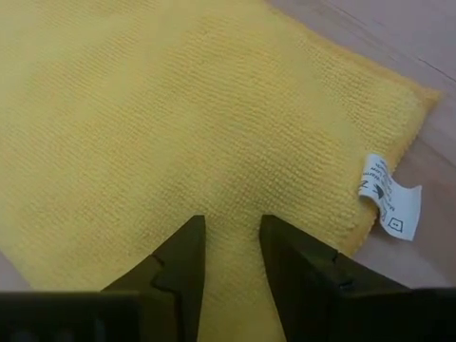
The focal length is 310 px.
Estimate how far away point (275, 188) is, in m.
0.109
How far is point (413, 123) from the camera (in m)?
0.115
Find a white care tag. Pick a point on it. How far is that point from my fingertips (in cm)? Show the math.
Where the fingertips would meet: at (233, 224), depth ≈ 10.9 cm
White care tag: at (391, 201), depth ≈ 10.7 cm
Forward = object depth - fingertip depth = 10.7 - 10.9 = -0.2 cm
Right of the fingertips ≈ 5.5 cm
Down from the fingertips ≈ -0.8 cm
Straight-line distance = sqrt(forward^2 + right^2 + down^2) = sqrt((-0.2)^2 + 5.5^2 + (-0.8)^2) = 5.6 cm
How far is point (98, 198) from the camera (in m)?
0.119
